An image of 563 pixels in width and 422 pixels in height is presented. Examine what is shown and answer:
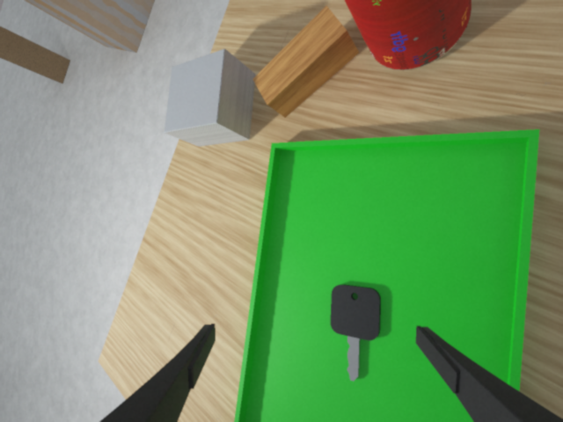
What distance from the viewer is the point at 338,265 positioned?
0.590ft

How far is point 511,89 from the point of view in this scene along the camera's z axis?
0.149m

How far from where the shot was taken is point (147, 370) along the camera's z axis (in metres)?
0.259

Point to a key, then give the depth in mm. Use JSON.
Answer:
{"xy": [355, 319], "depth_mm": 167}

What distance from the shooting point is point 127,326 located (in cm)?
28.0

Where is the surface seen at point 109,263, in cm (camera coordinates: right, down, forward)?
(-87.5, 26.6, 157.2)

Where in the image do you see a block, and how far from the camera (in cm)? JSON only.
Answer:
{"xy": [306, 63], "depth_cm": 18.5}

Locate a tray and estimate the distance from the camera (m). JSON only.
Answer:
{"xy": [401, 245], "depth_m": 0.163}

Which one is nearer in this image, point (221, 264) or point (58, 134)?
point (221, 264)

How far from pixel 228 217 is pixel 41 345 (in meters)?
2.261

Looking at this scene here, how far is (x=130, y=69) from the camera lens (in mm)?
1694

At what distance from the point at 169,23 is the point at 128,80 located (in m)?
0.380

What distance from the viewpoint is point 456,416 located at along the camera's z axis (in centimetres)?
14.1

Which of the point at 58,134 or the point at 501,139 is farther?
the point at 58,134

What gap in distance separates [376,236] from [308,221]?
4.3cm

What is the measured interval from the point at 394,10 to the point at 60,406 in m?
2.255

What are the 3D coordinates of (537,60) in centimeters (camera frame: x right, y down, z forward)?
(12.0, -7.1, 14.5)

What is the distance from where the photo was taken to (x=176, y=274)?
255mm

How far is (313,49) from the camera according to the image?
0.184 m
